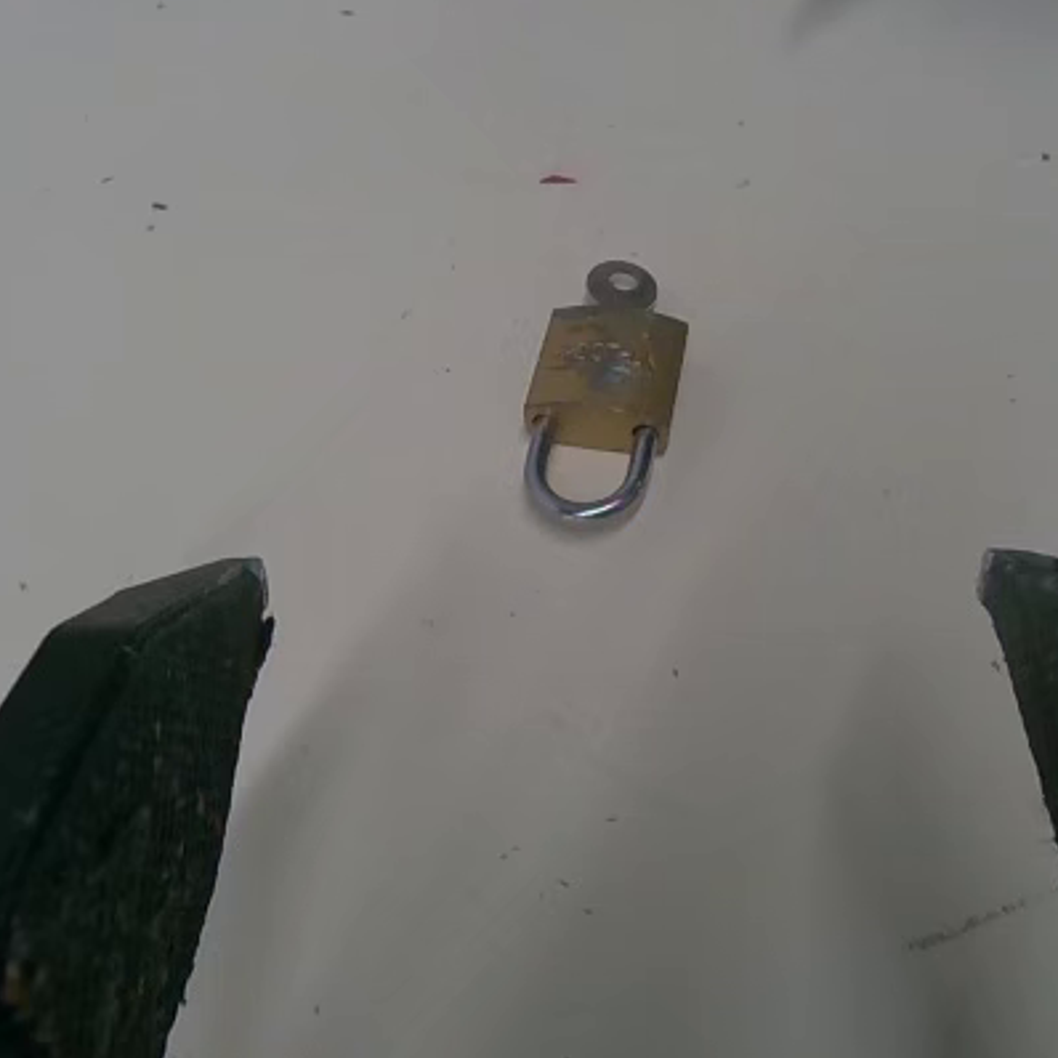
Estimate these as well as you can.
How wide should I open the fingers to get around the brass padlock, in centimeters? 2.3
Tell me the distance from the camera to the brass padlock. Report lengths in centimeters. 16.5
